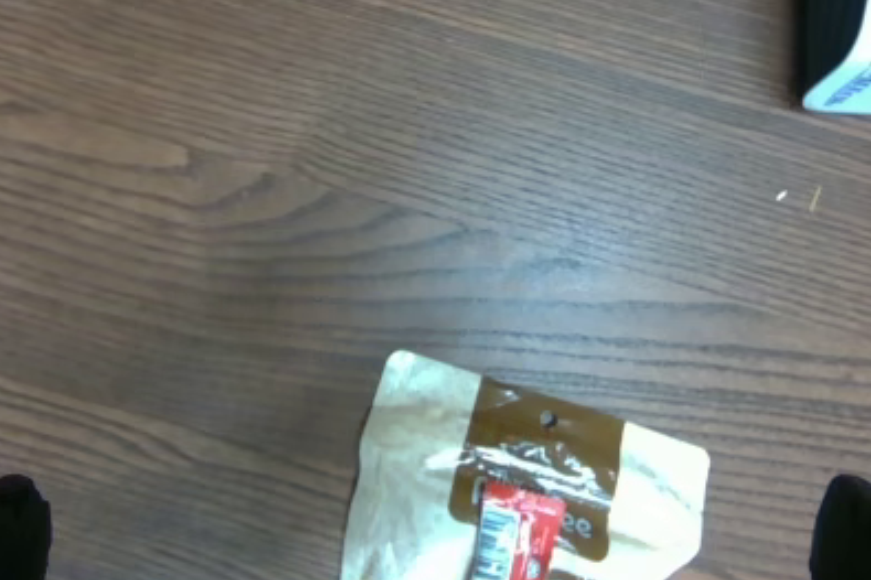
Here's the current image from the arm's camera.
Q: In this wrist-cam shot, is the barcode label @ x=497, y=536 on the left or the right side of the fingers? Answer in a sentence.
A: With respect to the fingers, the barcode label @ x=497, y=536 is located on the right.
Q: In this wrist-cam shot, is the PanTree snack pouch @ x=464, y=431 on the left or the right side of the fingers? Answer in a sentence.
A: With respect to the fingers, the PanTree snack pouch @ x=464, y=431 is located on the right.
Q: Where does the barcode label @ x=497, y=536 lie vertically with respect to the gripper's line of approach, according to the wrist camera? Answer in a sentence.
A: To line the gripper up with the barcode label @ x=497, y=536 in its own frame, it must move 164 mm down.
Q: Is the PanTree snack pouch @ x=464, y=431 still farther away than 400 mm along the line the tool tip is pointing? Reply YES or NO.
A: NO
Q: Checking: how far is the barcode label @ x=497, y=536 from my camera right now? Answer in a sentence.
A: The z-distance from the camera to the barcode label @ x=497, y=536 is 304 mm.
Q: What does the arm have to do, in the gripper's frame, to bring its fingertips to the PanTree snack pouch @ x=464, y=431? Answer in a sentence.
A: Measured from the fingertips in the gripper frame, the PanTree snack pouch @ x=464, y=431 lies 20 mm right, 139 mm down and 190 mm forward.
